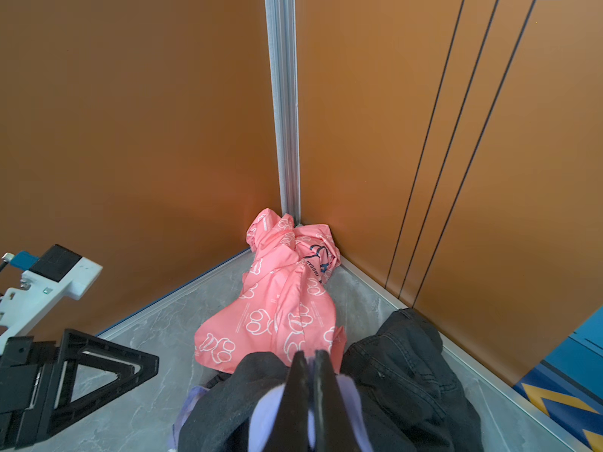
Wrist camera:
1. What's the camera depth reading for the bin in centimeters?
No bin in view, so I can't say.
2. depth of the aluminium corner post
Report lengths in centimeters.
About 61.7 centimetres from the camera.
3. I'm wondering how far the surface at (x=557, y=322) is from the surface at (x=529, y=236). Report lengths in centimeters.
Roughly 12.9 centimetres in a straight line.
